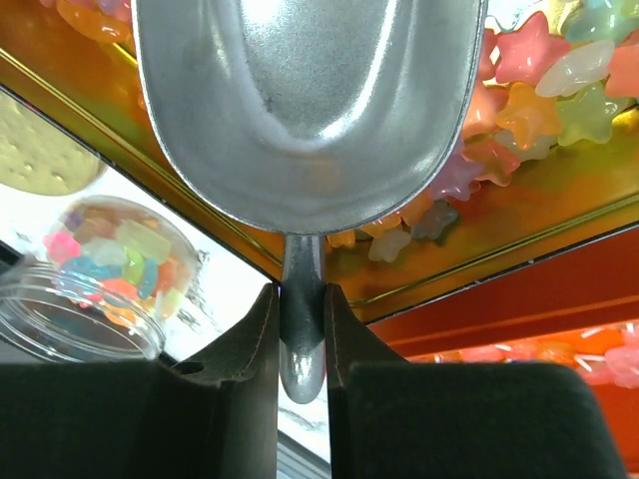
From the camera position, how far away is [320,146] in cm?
12.2

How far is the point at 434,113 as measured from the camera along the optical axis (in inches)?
4.10

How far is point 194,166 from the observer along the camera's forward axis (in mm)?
106

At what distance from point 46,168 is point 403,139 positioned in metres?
0.17

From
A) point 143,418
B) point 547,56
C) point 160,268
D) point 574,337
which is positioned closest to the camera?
point 143,418

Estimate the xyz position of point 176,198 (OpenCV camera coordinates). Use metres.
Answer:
(-0.048, -0.014, 0.128)

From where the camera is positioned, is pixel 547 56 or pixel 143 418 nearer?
pixel 143 418

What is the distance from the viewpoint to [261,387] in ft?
0.26

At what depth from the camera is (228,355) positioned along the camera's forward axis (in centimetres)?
8.3

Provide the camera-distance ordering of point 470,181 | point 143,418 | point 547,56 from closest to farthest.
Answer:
point 143,418
point 547,56
point 470,181

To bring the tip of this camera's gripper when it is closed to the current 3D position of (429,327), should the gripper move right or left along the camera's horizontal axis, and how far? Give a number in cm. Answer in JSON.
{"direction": "right", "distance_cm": 5.2}

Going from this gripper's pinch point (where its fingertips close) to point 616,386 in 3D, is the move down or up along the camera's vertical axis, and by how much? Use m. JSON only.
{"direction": "down", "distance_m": 0.077}

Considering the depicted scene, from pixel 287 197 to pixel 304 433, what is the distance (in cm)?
40.7

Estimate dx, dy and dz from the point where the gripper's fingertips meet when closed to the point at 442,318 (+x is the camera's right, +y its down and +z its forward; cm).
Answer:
(5.7, 1.3, 1.5)

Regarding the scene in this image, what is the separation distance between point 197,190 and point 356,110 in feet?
0.17

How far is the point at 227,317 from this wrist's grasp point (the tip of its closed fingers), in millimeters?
150

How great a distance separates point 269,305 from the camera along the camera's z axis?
118mm

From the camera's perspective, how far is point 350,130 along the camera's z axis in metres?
0.12

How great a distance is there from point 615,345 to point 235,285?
0.23m

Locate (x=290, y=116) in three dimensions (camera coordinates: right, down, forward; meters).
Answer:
(-0.010, -0.039, 0.122)

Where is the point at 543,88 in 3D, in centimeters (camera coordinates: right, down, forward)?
(6.8, -4.7, 12.0)

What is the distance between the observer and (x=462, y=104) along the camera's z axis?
9.7cm

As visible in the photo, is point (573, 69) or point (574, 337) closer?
point (573, 69)

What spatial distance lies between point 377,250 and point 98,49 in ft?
0.41

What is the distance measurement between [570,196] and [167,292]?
187mm

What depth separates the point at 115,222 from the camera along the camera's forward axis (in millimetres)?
198

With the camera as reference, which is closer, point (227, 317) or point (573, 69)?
point (573, 69)
